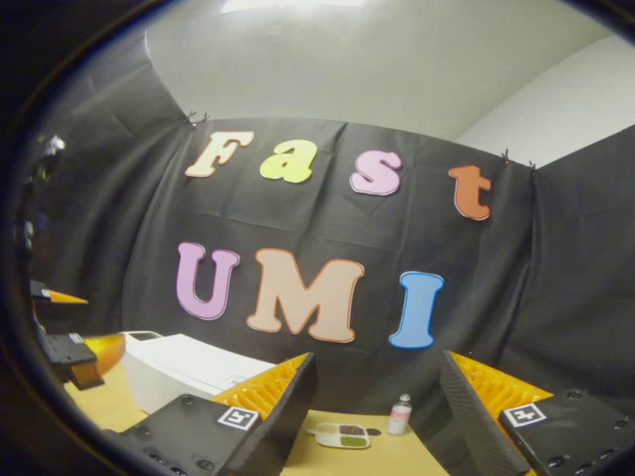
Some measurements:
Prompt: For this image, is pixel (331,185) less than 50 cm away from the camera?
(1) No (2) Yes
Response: (1) No

